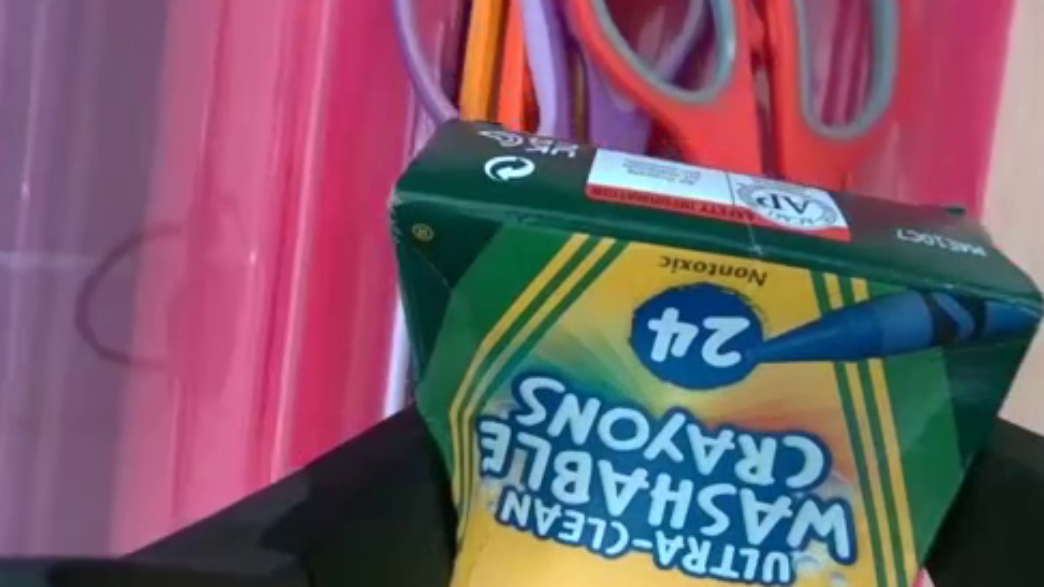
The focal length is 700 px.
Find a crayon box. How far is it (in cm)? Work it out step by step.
Pixel: (722, 342)
Opposite edges: (417, 397), (1002, 397)
Apparent span = 1002 - 417 = 585 px
True span ≈ 6.7 cm
Distance from the camera = focal length × true span / apparent span = 700 × 6.7 / 585 = 8.0 cm
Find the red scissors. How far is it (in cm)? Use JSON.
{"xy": [707, 115], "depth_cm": 15.5}
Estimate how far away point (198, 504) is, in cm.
18.3
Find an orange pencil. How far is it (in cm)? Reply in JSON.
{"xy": [516, 84], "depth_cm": 16.6}
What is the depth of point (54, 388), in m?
0.194
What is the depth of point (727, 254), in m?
0.074
